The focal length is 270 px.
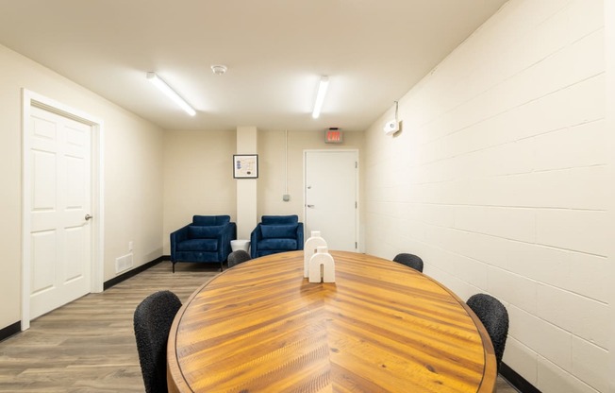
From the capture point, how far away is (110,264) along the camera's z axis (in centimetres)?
371

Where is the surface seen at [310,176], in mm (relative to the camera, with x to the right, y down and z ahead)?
(68, -416, 5520)

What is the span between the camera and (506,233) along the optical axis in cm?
183

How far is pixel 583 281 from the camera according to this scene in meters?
1.35

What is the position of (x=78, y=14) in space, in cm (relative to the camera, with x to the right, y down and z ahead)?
(-170, -135, 200)

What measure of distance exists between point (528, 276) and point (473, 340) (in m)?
1.19

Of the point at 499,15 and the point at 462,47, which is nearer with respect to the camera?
the point at 499,15

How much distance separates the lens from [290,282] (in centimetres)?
145

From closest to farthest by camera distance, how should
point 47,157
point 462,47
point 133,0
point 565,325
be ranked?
point 565,325 → point 133,0 → point 462,47 → point 47,157

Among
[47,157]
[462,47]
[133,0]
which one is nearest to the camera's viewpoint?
[133,0]

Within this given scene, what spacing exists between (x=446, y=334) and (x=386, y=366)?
29cm

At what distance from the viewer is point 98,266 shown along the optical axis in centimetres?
348

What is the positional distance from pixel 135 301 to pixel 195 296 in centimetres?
253

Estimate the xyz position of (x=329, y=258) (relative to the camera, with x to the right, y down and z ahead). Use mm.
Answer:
(120, 333, 1450)

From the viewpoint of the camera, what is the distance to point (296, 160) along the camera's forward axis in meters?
5.52

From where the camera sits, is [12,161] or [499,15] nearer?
[499,15]

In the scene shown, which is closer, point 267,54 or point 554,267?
point 554,267

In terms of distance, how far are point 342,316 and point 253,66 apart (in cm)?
262

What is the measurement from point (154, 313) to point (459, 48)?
116 inches

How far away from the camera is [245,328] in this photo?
93cm

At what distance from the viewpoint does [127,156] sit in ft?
13.5

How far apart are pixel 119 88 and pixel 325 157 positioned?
3.54 metres

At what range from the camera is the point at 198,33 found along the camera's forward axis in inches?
88.0
